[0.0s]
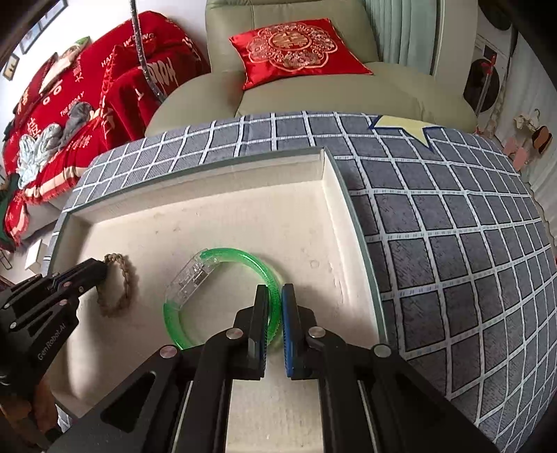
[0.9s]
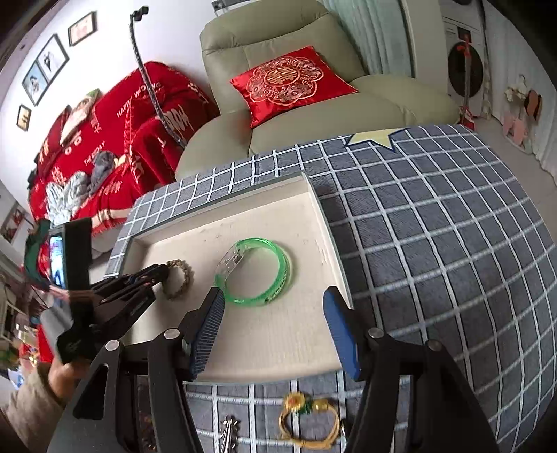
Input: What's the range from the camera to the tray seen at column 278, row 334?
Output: 7.1in
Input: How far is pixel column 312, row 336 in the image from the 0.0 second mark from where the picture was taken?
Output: 3.0in
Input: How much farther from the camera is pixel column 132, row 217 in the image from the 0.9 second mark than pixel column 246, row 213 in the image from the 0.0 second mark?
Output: 9.0in
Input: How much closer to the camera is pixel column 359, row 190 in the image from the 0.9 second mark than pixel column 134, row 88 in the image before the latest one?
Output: 8.5in
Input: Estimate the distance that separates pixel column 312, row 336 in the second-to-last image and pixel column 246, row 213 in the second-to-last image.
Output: 4.4in
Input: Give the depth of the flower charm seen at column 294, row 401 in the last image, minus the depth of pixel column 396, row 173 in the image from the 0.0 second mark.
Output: -1.4in
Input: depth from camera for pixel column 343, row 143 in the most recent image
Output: 12.3in
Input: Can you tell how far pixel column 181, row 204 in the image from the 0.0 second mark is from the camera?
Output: 7.0in
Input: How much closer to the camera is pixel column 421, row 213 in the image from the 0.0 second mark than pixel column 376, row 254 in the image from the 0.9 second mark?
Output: 1.8in
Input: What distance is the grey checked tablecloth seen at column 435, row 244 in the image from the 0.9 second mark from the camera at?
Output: 6.9in
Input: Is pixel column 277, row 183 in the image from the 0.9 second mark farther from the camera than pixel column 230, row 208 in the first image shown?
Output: Yes
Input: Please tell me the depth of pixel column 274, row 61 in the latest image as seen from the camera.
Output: 27.1in
